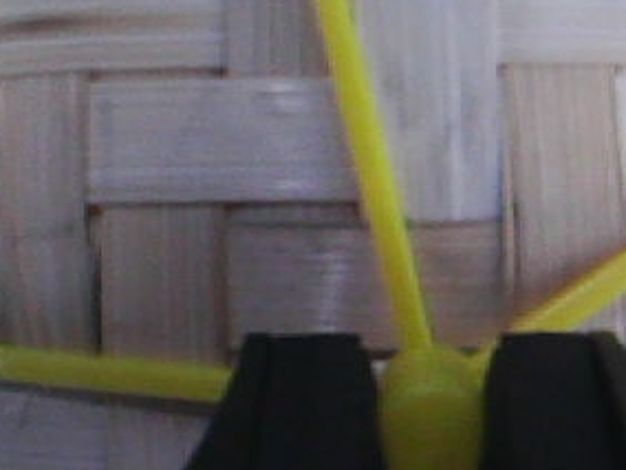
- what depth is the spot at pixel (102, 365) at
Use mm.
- 128mm
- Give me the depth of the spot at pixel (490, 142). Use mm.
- 123mm
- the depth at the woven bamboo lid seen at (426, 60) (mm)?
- 123mm
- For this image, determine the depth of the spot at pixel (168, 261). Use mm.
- 126mm
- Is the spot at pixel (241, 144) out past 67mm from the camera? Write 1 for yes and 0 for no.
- 1
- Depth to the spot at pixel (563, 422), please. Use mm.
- 99mm
